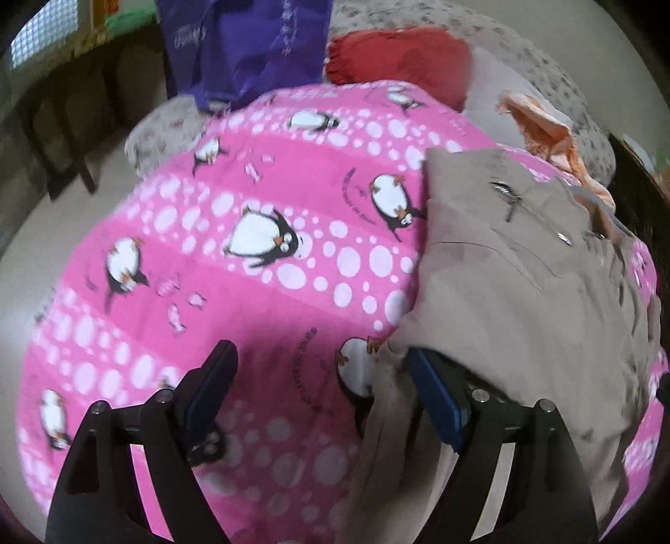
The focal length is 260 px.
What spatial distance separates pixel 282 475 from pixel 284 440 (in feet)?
0.071

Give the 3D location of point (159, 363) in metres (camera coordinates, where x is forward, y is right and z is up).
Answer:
(0.127, -0.098, -0.054)

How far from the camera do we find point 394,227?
0.639 ft

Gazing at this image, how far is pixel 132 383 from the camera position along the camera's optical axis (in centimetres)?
11.8

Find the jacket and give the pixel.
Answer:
(523,293)

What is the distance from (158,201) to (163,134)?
0.290 meters

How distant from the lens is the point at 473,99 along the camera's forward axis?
0.486 m

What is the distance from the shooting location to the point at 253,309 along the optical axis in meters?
0.152

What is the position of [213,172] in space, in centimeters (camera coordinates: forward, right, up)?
(20.4, -9.7, 9.1)

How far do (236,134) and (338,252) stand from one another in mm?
166

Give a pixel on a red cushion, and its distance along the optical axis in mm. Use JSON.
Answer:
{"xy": [398, 58], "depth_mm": 473}

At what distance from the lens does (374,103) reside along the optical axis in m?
0.225

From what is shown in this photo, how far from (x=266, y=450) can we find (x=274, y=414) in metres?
0.022

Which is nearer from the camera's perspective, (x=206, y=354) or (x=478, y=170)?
(x=206, y=354)

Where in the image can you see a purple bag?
[247, 45]

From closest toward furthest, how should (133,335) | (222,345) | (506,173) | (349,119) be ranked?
(222,345)
(133,335)
(506,173)
(349,119)

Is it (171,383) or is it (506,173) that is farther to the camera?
(506,173)

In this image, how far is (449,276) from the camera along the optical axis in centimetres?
13.8

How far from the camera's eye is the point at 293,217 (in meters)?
0.185

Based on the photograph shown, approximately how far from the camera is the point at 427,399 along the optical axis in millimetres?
91
